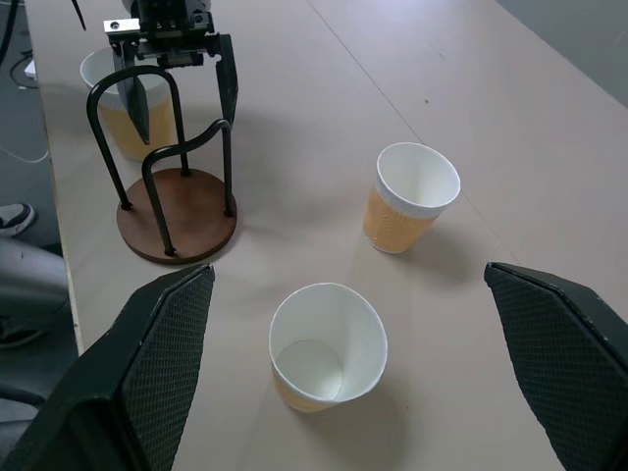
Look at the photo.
Tell me: the point at (449, 144) or the point at (544, 254), which is nearer the camera? The point at (544, 254).
what is distance of the point at (434, 332) to the camera 13.3 inches.
Estimate how far the point at (544, 254) lies from the point at (195, 169) in the physical scene. 14.7 inches.
Give the depth of the point at (251, 364) relative to the camera. 11.6 inches.
Quick check: how far is the point at (449, 144) from the point at (434, 332)? 10.1 inches.
Seen from the camera, which is farther off, the point at (195, 169) or the point at (193, 16)? The point at (195, 169).
How much distance separates the camera from the point at (132, 28)? 10.6 inches.
